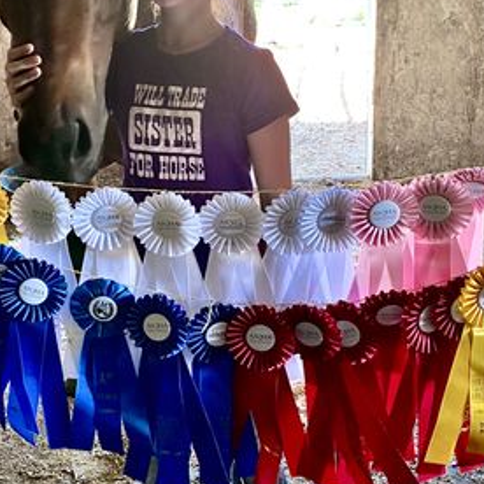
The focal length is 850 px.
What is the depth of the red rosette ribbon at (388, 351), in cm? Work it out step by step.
Edges: (365, 299), (392, 413)
True size ~ 20.0 cm
Size in the image = sqrt((392 - 365)**2 + (413 - 299)**2) = 117 px
Distance from the camera = focal length * true size / size in the image = 850 * 20.0 / 117 = 145.3 cm
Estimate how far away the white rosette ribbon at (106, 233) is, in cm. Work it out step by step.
Edges: (106, 186), (112, 280)
True size ~ 16.7 cm
Size in the image = sqrt((112 - 106)**2 + (280 - 186)**2) = 94 px
Distance from the camera = focal length * true size / size in the image = 850 * 16.7 / 94 = 151.0 cm
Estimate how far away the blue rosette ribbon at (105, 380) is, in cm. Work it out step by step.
Edges: (123, 285), (125, 472)
True size ~ 34.2 cm
Size in the image = sqrt((125 - 123)**2 + (472 - 285)**2) = 187 px
Distance from the camera = focal length * true size / size in the image = 850 * 34.2 / 187 = 155.5 cm
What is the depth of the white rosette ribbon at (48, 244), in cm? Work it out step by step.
Edges: (51, 184), (66, 380)
True size ~ 36.0 cm
Size in the image = sqrt((66 - 51)**2 + (380 - 184)**2) = 197 px
Distance from the camera = focal length * true size / size in the image = 850 * 36.0 / 197 = 155.3 cm
